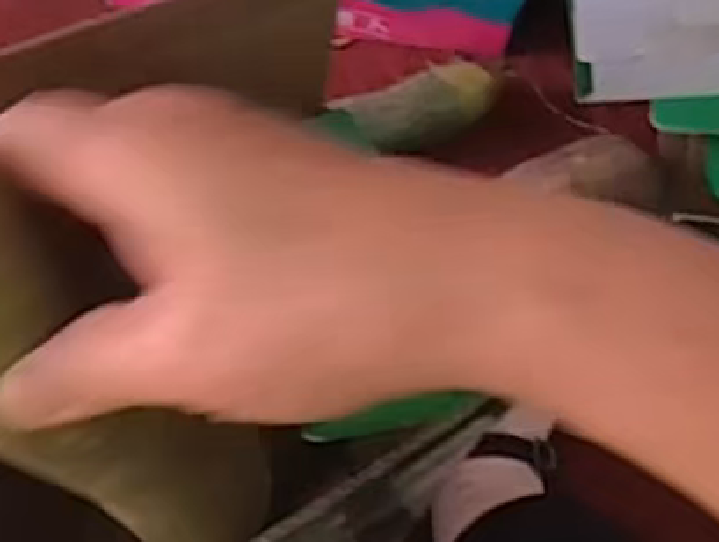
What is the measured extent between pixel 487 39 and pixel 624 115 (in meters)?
0.126

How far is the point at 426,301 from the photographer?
193 mm

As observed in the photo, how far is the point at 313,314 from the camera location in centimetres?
19.4

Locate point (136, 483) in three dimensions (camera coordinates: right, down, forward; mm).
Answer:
(-61, 58, 293)

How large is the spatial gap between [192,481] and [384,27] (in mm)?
621

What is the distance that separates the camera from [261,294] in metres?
0.197

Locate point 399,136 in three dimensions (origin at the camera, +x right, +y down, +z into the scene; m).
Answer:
(0.031, -0.103, 0.809)

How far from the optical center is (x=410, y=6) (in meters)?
0.823

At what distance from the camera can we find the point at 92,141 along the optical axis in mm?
222

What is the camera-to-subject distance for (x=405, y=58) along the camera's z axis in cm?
88.5

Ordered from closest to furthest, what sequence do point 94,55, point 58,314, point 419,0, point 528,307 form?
point 528,307 < point 58,314 < point 94,55 < point 419,0

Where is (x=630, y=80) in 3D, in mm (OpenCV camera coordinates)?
(194, -137, 761)

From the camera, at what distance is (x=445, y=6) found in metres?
0.820

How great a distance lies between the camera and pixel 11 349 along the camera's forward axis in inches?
9.21

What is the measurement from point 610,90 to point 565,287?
0.615m

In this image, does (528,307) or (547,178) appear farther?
(547,178)

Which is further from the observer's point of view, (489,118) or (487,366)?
(489,118)

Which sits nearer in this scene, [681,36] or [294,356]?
[294,356]

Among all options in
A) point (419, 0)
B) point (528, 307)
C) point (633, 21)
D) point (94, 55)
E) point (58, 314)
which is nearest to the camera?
point (528, 307)

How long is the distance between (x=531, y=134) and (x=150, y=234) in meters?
0.692

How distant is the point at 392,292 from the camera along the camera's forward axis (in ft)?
0.635

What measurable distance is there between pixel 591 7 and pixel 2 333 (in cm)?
56.9

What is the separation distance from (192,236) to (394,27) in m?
0.687
